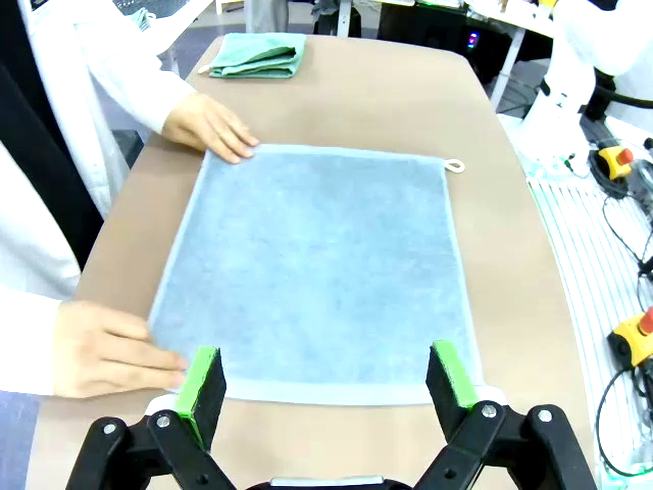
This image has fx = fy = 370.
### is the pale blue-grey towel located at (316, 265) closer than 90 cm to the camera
Yes.

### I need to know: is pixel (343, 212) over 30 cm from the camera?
Yes.

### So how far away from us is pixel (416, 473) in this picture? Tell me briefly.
The depth is 28.4 cm.

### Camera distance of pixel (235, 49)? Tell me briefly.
The camera is 66.8 cm from pixel (235, 49).

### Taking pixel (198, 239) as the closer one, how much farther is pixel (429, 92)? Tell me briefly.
Something like 22.5 cm.

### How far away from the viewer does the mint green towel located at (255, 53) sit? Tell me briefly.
Somewhere near 65.5 cm.

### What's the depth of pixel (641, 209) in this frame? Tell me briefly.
Estimated at 72.5 cm.

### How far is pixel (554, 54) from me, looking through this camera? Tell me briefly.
The depth is 59.3 cm.

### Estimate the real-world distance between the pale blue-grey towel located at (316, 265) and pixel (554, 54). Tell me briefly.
I'd say 67.8 cm.

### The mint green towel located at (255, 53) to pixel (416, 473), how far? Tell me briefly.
I get 73.2 cm.

